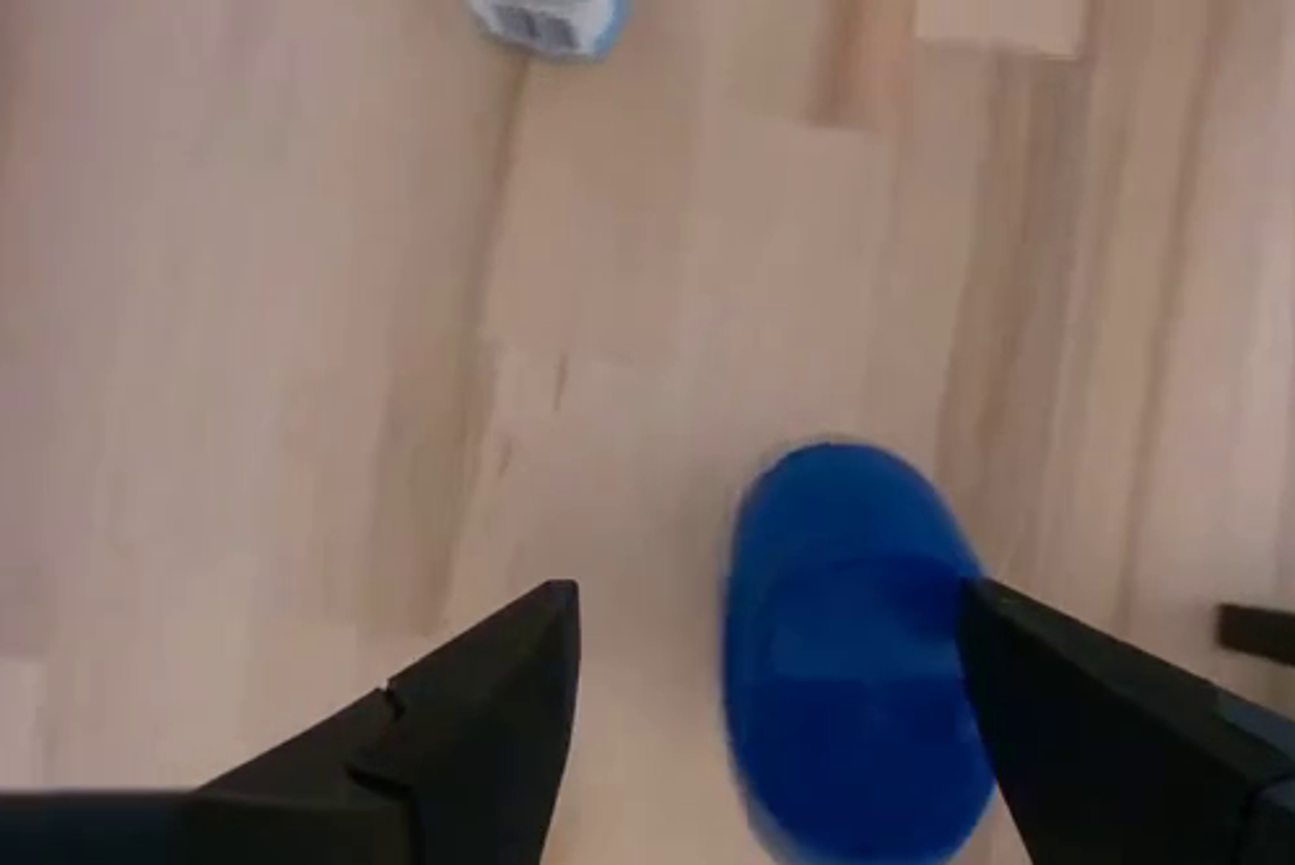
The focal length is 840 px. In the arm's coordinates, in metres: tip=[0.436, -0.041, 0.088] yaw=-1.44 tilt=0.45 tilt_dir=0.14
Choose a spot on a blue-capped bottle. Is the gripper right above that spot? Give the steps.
Blue-capped bottle: pixel (857, 658)
Spot straight below the gripper: (772, 606)
Gap right in the picture ≈ 0.012 m
Gap up in the picture ≈ -0.008 m
Picture right, in the arm's axes = (cos(yaw), sin(yaw)) = (cos(-1.44), sin(-1.44)) = (0.130, -0.991)
Picture up, in the arm's axes = (-sin(yaw), cos(yaw)) = (0.991, 0.130)
Move = gap right × picture right + gap up × picture up = 0.012 × (0.130, -0.991) + (-0.008) × (0.991, 0.130) = (-0.006, -0.013) m
New position = tip + move = (0.436, -0.041) + (-0.006, -0.013) = (0.430, -0.054) m
Length of the move = √((-0.006)² + (-0.013)²) = 0.014 m
Lined up (within 0.02 m)? 0.014 < 0.02, so yes
